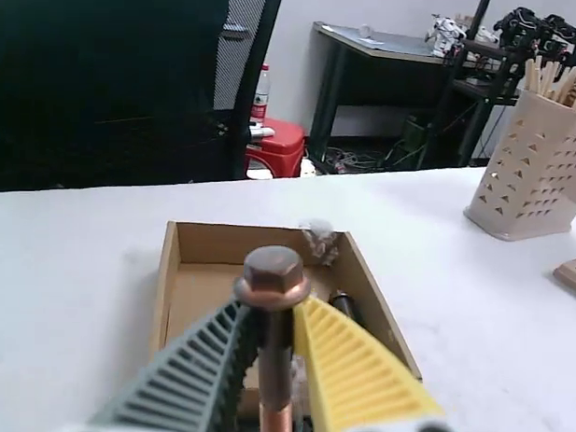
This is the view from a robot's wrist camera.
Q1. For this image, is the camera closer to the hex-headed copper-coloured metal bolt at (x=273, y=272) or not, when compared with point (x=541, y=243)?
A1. yes

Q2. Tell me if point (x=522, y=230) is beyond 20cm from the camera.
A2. yes

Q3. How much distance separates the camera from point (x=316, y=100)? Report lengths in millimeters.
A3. 2246mm

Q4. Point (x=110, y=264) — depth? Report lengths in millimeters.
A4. 368mm

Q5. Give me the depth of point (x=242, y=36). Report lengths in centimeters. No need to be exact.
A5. 73cm

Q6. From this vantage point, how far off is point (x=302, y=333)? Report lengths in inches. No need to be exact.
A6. 4in

